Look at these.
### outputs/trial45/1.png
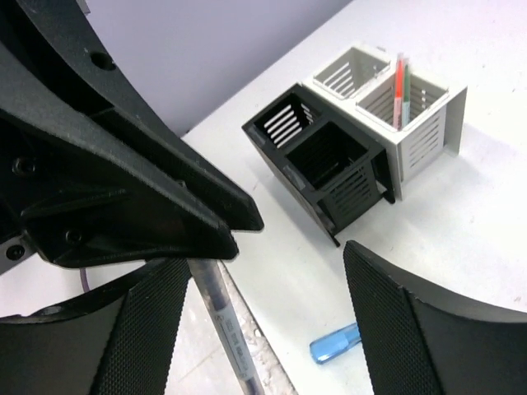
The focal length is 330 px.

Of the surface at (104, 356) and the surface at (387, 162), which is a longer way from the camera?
the surface at (387, 162)
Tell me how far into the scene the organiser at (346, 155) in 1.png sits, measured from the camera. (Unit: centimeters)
about 46.0 cm
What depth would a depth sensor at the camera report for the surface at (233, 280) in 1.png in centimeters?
about 50.8 cm
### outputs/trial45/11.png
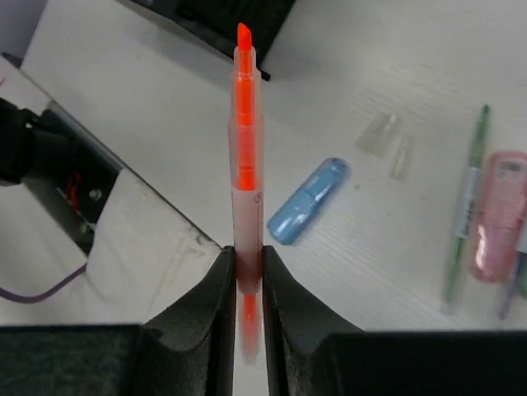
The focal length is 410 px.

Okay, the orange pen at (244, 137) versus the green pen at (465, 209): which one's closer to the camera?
the orange pen
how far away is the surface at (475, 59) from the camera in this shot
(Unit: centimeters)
about 29.6 cm
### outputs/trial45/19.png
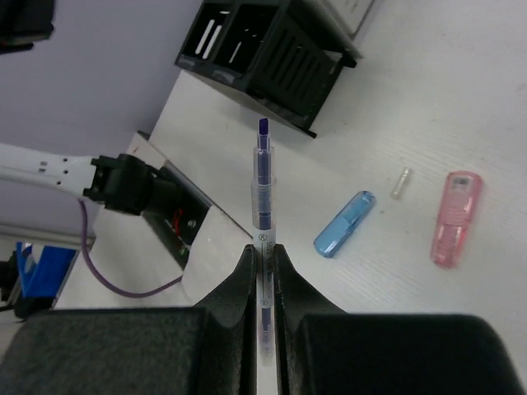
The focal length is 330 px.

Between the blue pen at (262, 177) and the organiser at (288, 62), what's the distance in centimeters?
about 26.8 cm
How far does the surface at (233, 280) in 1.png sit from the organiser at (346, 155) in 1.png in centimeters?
about 25.6 cm
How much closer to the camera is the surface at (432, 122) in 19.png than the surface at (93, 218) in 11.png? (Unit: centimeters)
16.4 cm
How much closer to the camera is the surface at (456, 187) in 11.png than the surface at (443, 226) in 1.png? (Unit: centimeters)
13.1 cm
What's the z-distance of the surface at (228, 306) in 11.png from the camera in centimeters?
about 9.0 cm
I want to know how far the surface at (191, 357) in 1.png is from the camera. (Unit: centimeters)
about 46.5 cm
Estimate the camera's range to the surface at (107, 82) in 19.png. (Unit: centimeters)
about 69.4 cm
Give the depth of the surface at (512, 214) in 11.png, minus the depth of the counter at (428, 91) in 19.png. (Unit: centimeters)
-6.8 cm
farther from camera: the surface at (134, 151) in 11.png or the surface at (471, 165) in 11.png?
the surface at (134, 151) in 11.png
